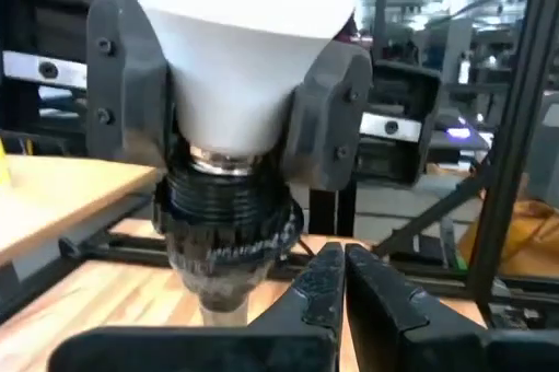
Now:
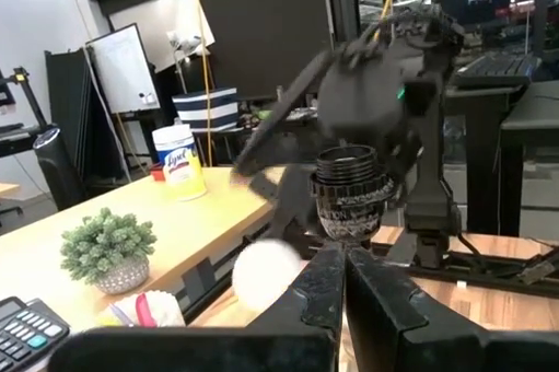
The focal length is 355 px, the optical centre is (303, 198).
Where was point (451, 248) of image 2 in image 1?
[290, 250]
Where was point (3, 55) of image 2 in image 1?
out of view
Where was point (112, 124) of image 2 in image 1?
out of view
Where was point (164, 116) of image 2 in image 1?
out of view
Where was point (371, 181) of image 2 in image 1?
moved
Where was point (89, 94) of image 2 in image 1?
out of view
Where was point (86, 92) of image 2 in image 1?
out of view
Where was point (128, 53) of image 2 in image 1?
out of view
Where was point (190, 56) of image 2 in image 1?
hidden
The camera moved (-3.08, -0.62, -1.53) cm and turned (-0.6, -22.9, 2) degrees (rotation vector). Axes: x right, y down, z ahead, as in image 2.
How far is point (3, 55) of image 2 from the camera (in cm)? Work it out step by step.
Same point in image 1: out of view, so can't triangulate
Depth by eye ~ 335.5 cm
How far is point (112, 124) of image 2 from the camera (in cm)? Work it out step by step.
Same point in image 1: out of view, so can't triangulate
Depth by eye ~ 386.4 cm
